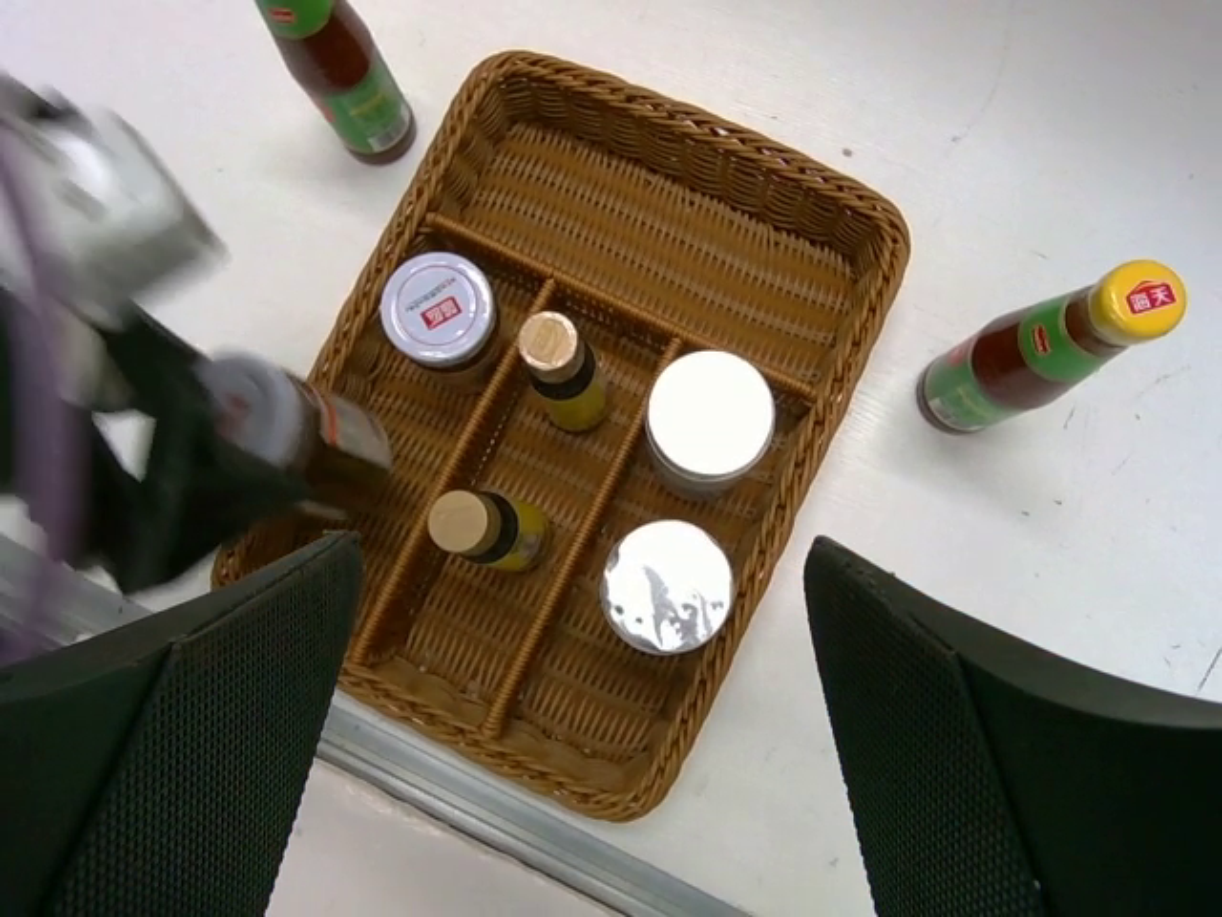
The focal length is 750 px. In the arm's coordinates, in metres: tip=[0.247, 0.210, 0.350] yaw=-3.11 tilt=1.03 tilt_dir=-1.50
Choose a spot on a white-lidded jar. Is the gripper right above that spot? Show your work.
White-lidded jar: pixel (669, 577)
Going straight down, the gripper lands at: (625, 566)
Error right in the picture ≈ 0.019 m
Error up in the picture ≈ -0.005 m
Picture right, in the arm's axes = (cos(yaw), sin(yaw)) = (cos(-3.11), sin(-3.11)) = (-1.000, -0.032)
Picture up, in the arm's axes = (-sin(yaw), cos(yaw)) = (0.032, -1.000)
Move = error right × picture right + error up × picture up = 0.019 × (-1.000, -0.032) + (-0.005) × (0.032, -1.000) = (-0.019, 0.004) m
Goal = tip + move = (0.247, 0.210) + (-0.019, 0.004) = (0.228, 0.214) m
Distance to move = √((-0.019)² + 0.004²) = 0.019 m
Lined up (within 0.02 m)? 0.019 < 0.02, so yes
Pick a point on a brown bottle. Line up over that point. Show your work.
Brown bottle: pixel (325, 42)
Going straight down, the gripper lands at: (625, 566)
Error right in the picture ≈ -0.168 m
Error up in the picture ≈ 0.287 m
Picture right, in the arm's axes = (cos(yaw), sin(yaw)) = (cos(-3.11), sin(-3.11)) = (-1.000, -0.032)
Picture up, in the arm's axes = (-sin(yaw), cos(yaw)) = (0.032, -1.000)
Move = error right × picture right + error up × picture up = -0.168 × (-1.000, -0.032) + 0.287 × (0.032, -1.000) = (0.177, -0.282) m
Goal = tip + move = (0.247, 0.210) + (0.177, -0.282) = (0.424, -0.072) m
Distance to move = √(0.177² + (-0.282)²) = 0.333 m
Already lined up (within 0.02 m)? 0.333 ≥ 0.02, so no
